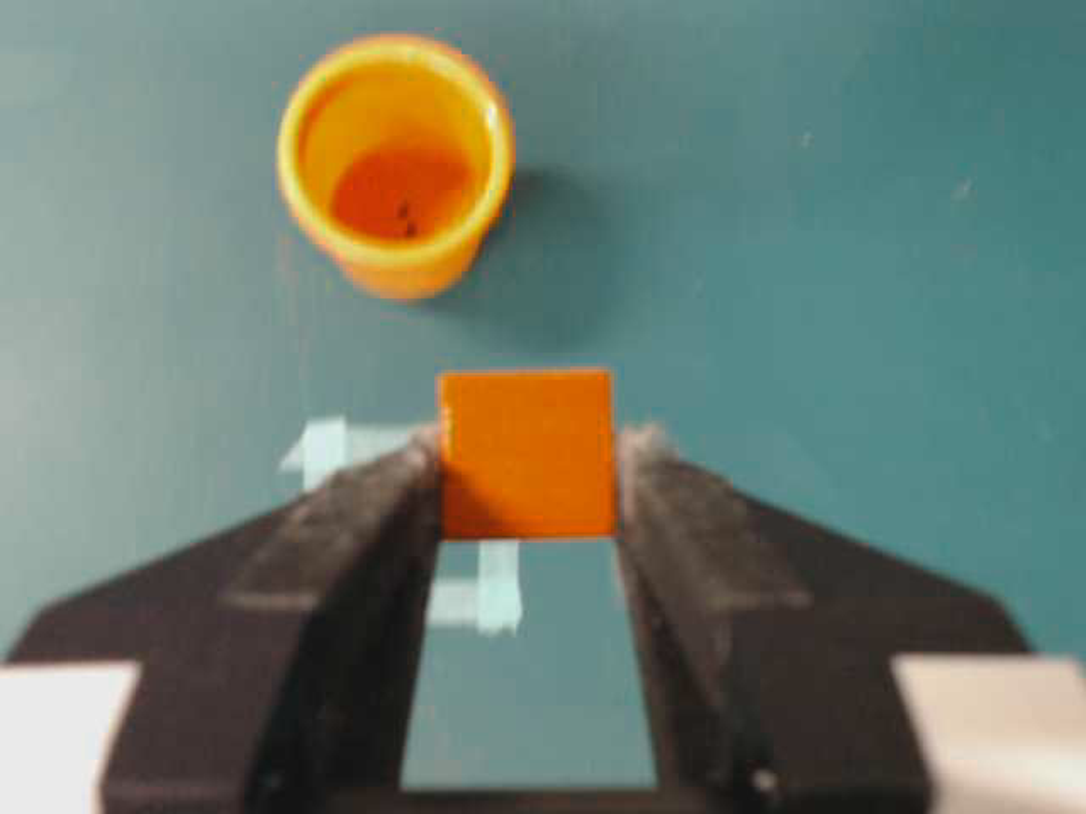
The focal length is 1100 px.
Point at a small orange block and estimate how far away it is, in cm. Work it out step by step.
Position in the image: (528, 451)
Edge pixels: (440, 457), (615, 452)
Apparent size = √((615 − 440)² + (457 − 452)²) = 175 px
Real size ≈ 2.4 cm
Distance from the camera = focal length × real size / apparent size = 1100 × 2.4 / 175 = 15.1 cm
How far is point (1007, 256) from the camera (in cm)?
36.0
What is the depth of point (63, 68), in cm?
34.6
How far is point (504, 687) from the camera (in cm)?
33.0
